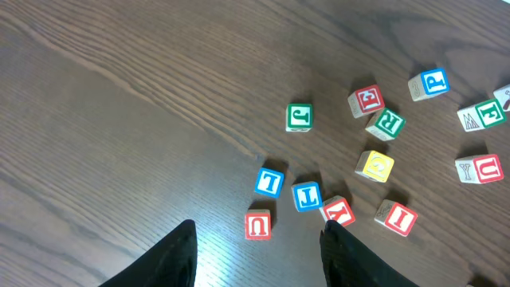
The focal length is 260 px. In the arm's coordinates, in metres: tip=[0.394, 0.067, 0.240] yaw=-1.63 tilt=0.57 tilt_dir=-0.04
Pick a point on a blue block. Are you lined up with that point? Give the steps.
Blue block: pixel (269, 179)
Going straight down, the gripper lands at: (258, 193)
Error right in the picture ≈ 0.014 m
Error up in the picture ≈ 0.016 m
Picture right, in the arm's axes = (cos(yaw), sin(yaw)) = (cos(-1.63), sin(-1.63)) = (-0.059, -0.998)
Picture up, in the arm's axes = (-sin(yaw), cos(yaw)) = (0.998, -0.059)
Move = error right * picture right + error up * picture up = 0.014 * (-0.059, -0.998) + 0.016 * (0.998, -0.059) = (0.015, -0.015) m
New position = tip + move = (0.394, 0.067) + (0.015, -0.015) = (0.409, 0.052) m
Distance to move = sqrt(0.015^2 + (-0.015)^2) = 0.021 m
Lined up (within 0.02 m)? 0.021 >= 0.02, so no
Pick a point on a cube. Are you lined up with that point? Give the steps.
Cube: pixel (374, 167)
Going straight down, the gripper lands at: (258, 193)
Error right in the picture ≈ 0.139 m
Error up in the picture ≈ 0.032 m
Picture right, in the arm's axes = (cos(yaw), sin(yaw)) = (cos(-1.63), sin(-1.63)) = (-0.059, -0.998)
Picture up, in the arm's axes = (-sin(yaw), cos(yaw)) = (0.998, -0.059)
Move = error right * picture right + error up * picture up = 0.139 * (-0.059, -0.998) + 0.032 * (0.998, -0.059) = (0.024, -0.141) m
New position = tip + move = (0.394, 0.067) + (0.024, -0.141) = (0.418, -0.074) m
Distance to move = sqrt(0.024^2 + (-0.141)^2) = 0.143 m
Lined up (within 0.02 m)? 0.143 >= 0.02, so no
